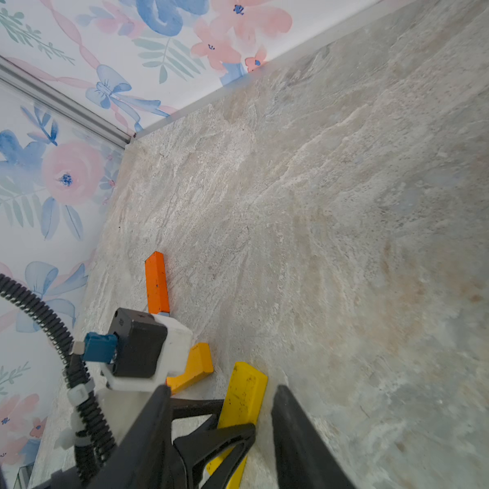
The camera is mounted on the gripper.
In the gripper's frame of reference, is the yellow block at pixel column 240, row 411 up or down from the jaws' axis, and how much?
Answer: Down by 13.3 cm.
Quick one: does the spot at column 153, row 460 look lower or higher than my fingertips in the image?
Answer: Lower.
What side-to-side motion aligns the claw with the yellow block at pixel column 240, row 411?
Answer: Right by 1.2 cm.
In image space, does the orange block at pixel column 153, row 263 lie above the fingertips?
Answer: Yes.
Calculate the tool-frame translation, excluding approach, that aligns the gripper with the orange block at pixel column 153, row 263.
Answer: Left by 10.5 cm, down by 11.1 cm.
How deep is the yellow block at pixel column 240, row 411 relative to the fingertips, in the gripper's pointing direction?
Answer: 8.5 cm.
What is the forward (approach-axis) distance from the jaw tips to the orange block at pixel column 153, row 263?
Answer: 27.7 cm.
